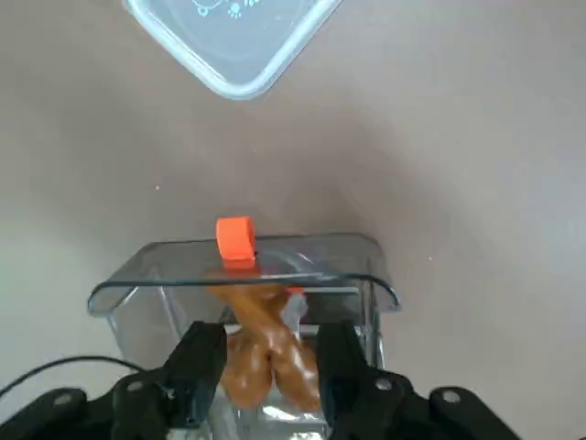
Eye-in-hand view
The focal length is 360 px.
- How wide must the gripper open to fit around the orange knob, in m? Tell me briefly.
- It measures about 0.016 metres.
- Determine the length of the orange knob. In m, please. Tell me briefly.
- close to 0.023 metres
